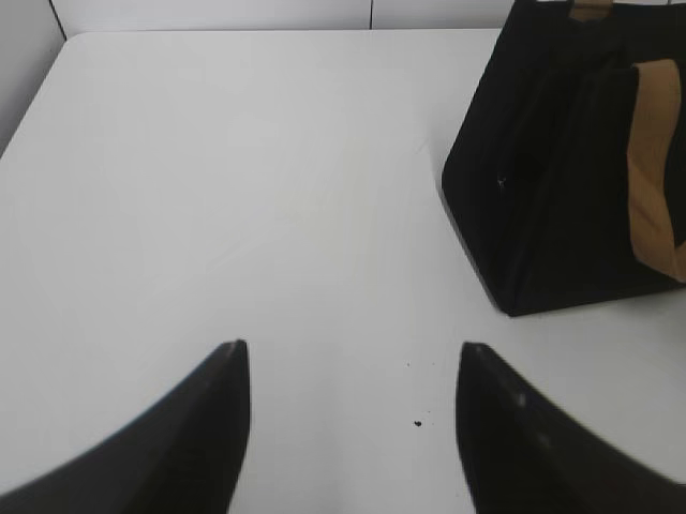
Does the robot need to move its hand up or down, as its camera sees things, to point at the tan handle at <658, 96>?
up
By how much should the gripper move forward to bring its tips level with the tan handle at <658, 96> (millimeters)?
222
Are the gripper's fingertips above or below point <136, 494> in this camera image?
above
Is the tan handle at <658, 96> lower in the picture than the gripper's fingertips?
no
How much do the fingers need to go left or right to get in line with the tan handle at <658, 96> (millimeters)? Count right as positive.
180
